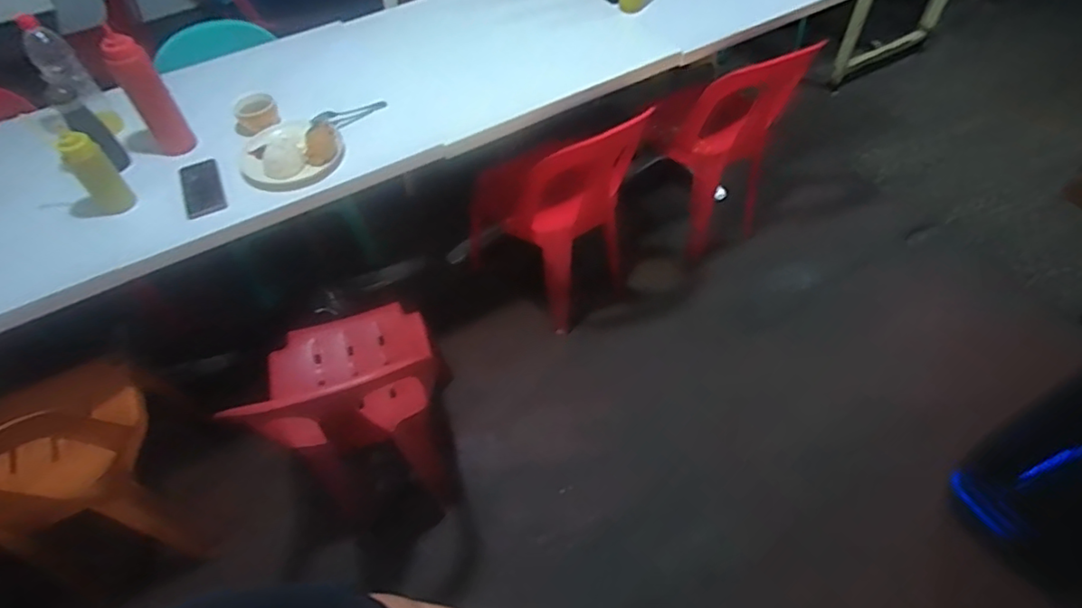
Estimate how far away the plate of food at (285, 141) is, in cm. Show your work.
Endpoints: (240, 172), (342, 138)
True span ≈ 24.0 cm
Span in pixels = sqrt((342 - 240)^2 + (172 - 138)^2) = 108 px
Focal length ≈ 590 px
Depth = focal length * true span / span in pixels = 590 * 24.0 / 108 = 131.1 cm
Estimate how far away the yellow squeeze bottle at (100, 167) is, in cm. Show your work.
Endpoints: (63, 133), (125, 212)
True span ≈ 19.7 cm
Span in pixels = sqrt((125 - 63)^2 + (212 - 133)^2) = 100 px
Depth = focal length * true span / span in pixels = 590 * 19.7 / 100 = 116.2 cm
